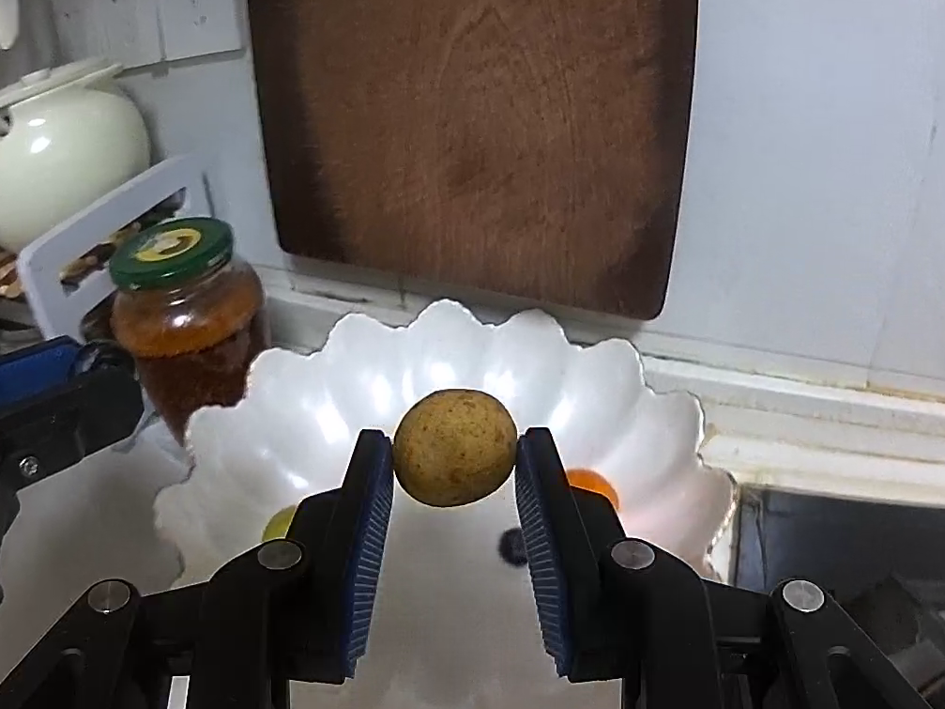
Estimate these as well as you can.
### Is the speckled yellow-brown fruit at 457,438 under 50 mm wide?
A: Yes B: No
A

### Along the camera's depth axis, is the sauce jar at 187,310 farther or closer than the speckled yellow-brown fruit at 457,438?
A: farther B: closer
A

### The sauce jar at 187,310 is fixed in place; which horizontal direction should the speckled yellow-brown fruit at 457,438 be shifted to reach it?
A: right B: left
B

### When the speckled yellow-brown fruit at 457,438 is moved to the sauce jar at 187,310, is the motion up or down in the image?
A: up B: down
A

